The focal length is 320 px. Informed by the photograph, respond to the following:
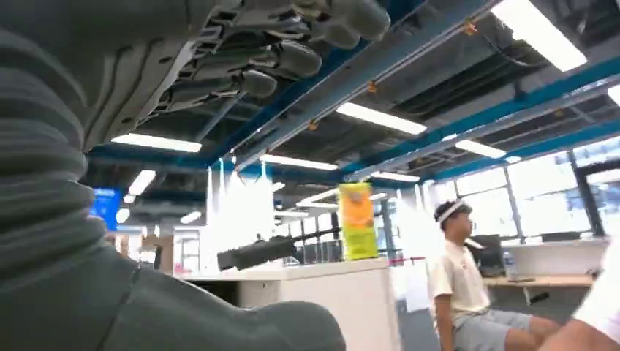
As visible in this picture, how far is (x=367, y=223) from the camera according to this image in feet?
1.632
